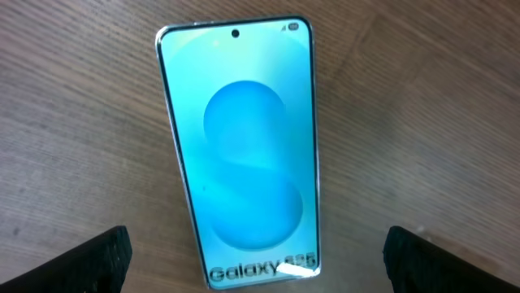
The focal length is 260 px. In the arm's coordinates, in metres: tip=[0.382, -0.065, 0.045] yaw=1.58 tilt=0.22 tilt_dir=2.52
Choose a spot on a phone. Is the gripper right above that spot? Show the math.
Phone: pixel (237, 63)
Going straight down, the gripper lands at: (247, 188)
Error right in the picture ≈ -0.003 m
Error up in the picture ≈ 0.063 m
Picture right, in the arm's axes = (cos(yaw), sin(yaw)) = (cos(1.58), sin(1.58)) = (-0.009, 1.000)
Picture up, in the arm's axes = (-sin(yaw), cos(yaw)) = (-1.000, -0.009)
Move = error right × picture right + error up × picture up = -0.003 × (-0.009, 1.000) + 0.063 × (-1.000, -0.009) = (-0.063, -0.004) m
Target = tip + move = (0.382, -0.065) + (-0.063, -0.004) = (0.319, -0.069) m
Length of the move = √((-0.063)² + (-0.004)²) = 0.063 m
Lined up (within 0.02 m)? 0.063 ≥ 0.02, so no
